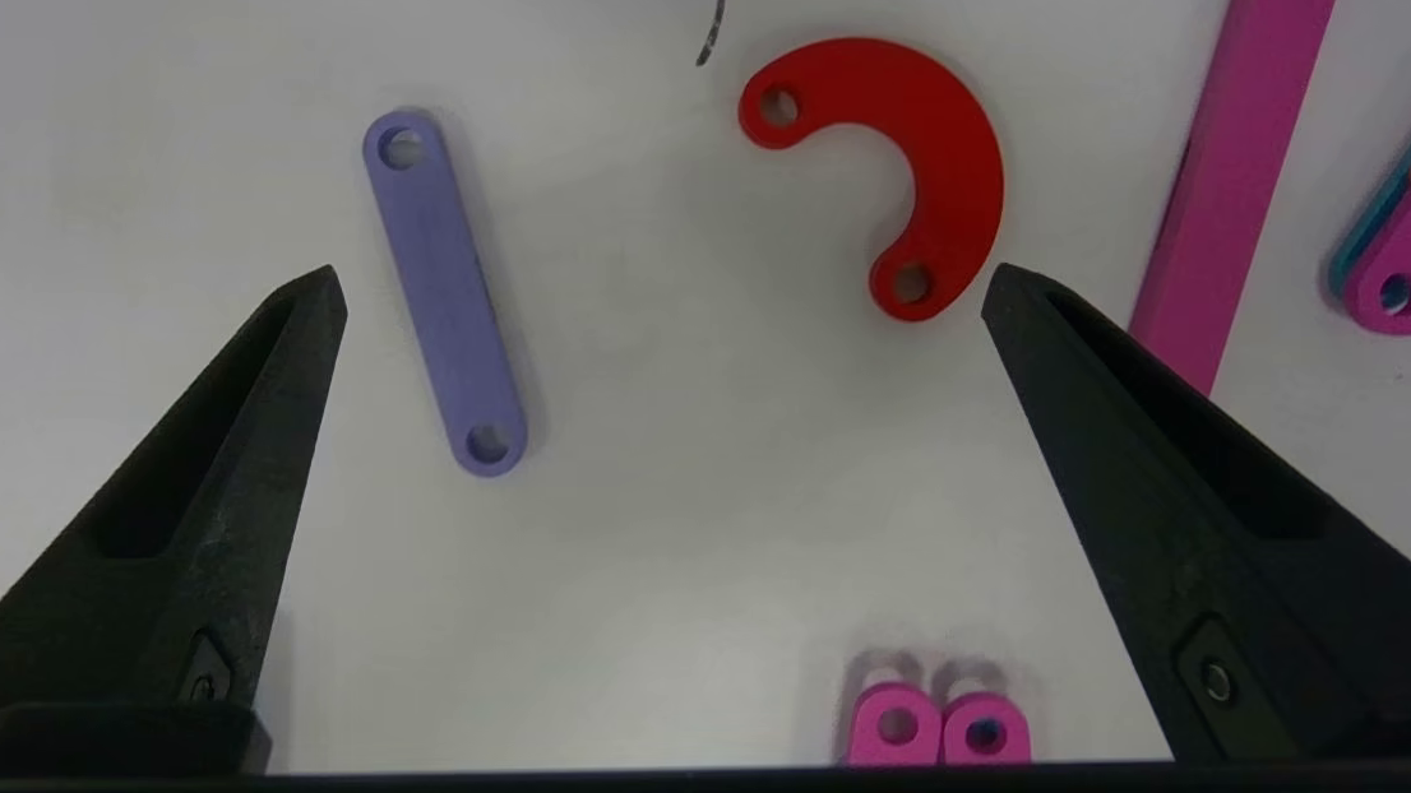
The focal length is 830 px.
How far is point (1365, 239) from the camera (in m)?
0.183
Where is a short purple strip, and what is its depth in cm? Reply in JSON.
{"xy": [447, 291], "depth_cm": 19.2}
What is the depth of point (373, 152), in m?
0.189
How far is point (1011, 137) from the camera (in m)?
0.190
